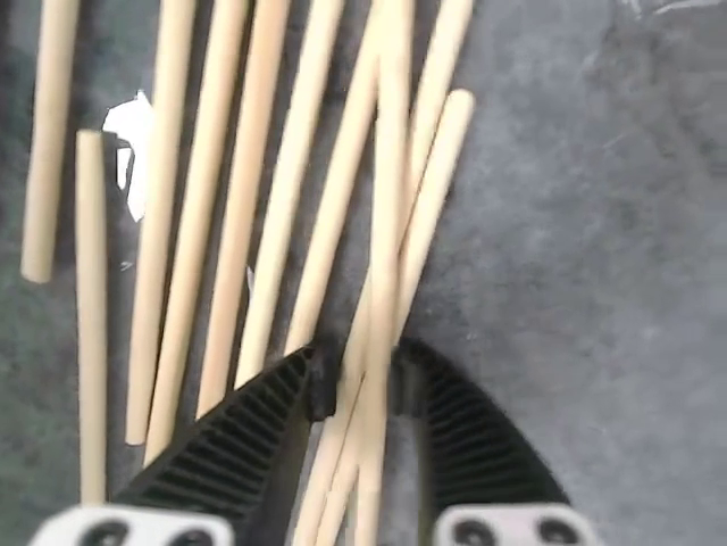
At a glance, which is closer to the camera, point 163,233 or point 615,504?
point 163,233

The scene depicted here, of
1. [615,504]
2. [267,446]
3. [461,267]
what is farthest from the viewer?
[615,504]

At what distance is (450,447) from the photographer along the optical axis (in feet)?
0.303

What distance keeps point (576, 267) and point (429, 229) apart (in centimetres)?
3.4

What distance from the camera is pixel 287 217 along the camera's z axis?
0.108 m

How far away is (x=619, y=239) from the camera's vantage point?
0.110 meters

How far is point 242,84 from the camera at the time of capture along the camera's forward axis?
102 mm

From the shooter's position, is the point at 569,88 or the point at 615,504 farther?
the point at 615,504

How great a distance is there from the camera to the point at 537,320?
117mm

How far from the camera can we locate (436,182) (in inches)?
4.15

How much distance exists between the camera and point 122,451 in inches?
5.09

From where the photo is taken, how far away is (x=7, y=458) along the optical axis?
0.426ft

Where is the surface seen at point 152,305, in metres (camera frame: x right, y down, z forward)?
(-0.049, 0.007, 0.113)

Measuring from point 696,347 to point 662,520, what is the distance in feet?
0.168

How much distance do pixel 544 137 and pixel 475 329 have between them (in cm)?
4.4

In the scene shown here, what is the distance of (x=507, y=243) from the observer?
0.363 ft

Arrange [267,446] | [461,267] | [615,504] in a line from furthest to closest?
[615,504], [461,267], [267,446]

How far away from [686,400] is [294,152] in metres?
0.108

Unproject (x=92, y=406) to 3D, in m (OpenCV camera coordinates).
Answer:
(-0.067, 0.032, 0.122)

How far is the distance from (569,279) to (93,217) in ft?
0.336

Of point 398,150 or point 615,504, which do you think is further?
point 615,504

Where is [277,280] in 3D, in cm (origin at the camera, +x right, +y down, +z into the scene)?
(-2.1, 0.2, 11.3)

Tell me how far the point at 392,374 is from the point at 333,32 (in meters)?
0.073
